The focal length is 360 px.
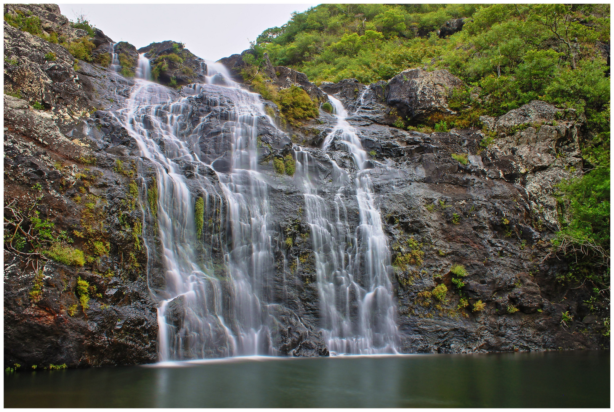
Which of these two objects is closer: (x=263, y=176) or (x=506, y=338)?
(x=506, y=338)

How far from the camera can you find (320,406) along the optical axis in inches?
240

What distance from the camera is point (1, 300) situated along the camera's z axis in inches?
281

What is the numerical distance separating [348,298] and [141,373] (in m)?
6.39

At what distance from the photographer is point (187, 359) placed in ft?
29.7

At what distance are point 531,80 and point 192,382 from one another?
68.5 ft

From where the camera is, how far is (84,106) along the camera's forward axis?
1556cm

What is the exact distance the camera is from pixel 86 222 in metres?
9.11

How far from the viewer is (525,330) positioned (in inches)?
471

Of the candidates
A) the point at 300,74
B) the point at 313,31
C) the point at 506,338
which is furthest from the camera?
the point at 313,31

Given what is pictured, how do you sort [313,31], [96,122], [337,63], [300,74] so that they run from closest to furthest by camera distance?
[96,122] → [300,74] → [337,63] → [313,31]

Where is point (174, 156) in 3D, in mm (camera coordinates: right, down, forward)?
(-5394, -1997, 14672)

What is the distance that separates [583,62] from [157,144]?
850 inches

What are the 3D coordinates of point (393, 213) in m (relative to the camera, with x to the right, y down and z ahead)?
(3.34, 0.27, 13.93)

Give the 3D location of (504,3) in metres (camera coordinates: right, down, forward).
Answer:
(13.65, -14.01, 24.92)

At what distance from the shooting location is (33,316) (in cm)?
743

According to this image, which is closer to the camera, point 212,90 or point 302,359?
point 302,359

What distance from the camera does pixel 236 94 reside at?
70.9 ft

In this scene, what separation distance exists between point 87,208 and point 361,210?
898 cm

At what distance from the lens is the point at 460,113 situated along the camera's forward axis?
66.8 feet

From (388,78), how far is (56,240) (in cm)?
2385

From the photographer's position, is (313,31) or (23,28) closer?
(23,28)

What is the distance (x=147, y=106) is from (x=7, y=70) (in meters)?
5.55
